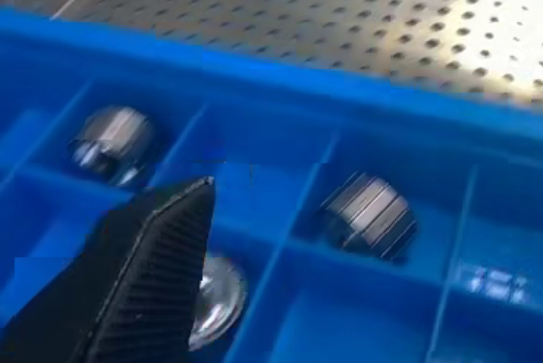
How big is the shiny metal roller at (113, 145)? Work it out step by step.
Physical size ≈ 3.2 cm
Endpoints: (95, 174), (137, 110)
Size in pixels = √((137 − 95)² + (174 − 110)²) = 77 px
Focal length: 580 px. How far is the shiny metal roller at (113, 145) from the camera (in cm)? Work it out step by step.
Distance = focal length × physical size / size in pixels = 580 × 3.2 / 77 = 24.1 cm
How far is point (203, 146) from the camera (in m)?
0.24
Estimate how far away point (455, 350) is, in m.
0.20
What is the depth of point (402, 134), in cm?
21.6
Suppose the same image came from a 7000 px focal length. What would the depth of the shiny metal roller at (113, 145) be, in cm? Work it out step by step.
Distance = focal length × physical size / size in pixels = 7000 × 3.2 / 77 = 290.9 cm
